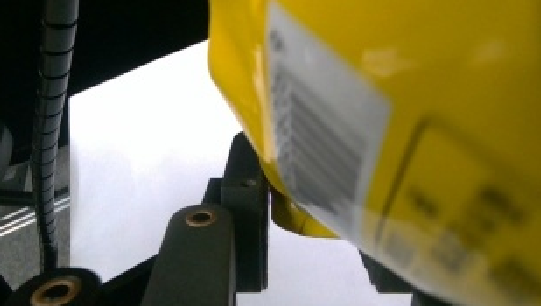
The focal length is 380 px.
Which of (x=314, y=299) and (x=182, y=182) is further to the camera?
(x=182, y=182)

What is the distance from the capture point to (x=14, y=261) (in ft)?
3.668

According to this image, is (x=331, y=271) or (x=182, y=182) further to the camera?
(x=182, y=182)

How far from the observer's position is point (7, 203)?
47.42 inches

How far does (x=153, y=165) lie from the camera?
31.3 cm

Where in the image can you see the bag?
(433, 62)

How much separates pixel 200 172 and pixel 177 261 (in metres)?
0.234

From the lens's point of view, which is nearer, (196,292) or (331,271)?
(196,292)

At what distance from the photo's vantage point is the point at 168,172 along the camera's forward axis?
0.996ft

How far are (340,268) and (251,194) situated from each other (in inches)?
6.03

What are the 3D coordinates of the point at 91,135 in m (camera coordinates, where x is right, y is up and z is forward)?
(-0.166, 0.017, 0.357)

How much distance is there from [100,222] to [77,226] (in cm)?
1.9

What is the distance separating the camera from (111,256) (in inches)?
10.39

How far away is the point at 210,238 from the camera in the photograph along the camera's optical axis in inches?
2.77

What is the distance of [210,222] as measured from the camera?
75 mm

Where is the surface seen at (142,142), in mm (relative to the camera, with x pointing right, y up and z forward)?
(-111, 9, 334)

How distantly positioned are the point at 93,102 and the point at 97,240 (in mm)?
175

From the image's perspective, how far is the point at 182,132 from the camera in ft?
1.085
